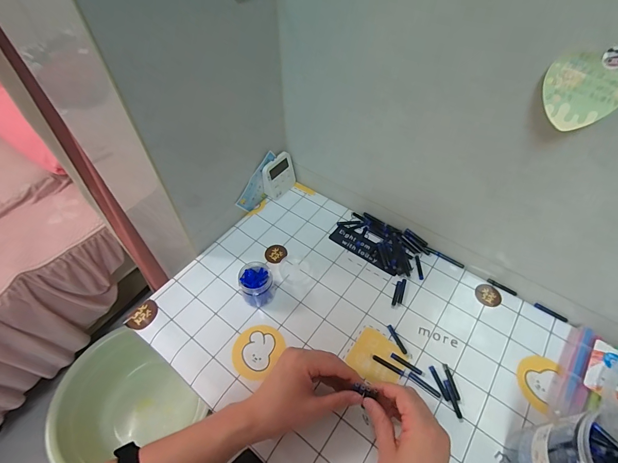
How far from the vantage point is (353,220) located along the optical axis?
63.3 cm

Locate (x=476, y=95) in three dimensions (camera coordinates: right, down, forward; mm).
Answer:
(211, -171, 403)

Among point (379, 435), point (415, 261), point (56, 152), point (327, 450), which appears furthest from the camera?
point (56, 152)

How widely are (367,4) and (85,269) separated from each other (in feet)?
3.133

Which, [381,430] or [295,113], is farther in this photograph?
[295,113]

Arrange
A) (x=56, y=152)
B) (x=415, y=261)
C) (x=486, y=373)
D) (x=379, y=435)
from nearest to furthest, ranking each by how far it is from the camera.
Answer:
(x=379, y=435) < (x=486, y=373) < (x=415, y=261) < (x=56, y=152)

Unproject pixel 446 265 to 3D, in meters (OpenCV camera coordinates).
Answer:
(0.247, 0.061, 0.574)

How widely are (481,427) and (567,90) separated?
1.340 ft

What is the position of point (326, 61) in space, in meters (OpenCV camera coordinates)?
(0.028, -0.265, 0.498)

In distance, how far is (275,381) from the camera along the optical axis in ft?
1.213

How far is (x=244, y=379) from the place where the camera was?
0.451 meters

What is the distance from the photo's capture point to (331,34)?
459 mm

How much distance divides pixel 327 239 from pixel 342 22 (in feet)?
1.137

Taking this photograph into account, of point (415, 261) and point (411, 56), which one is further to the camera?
point (415, 261)

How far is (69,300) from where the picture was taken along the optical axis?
0.917 meters

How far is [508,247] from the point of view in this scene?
0.506m

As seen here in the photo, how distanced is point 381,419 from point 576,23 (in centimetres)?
45.0

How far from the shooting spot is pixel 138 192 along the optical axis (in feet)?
4.395

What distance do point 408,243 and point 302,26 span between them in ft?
1.294

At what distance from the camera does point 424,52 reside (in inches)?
16.45

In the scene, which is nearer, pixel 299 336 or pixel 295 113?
pixel 299 336

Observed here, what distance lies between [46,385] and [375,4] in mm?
1381

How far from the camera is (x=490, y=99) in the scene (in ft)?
1.289
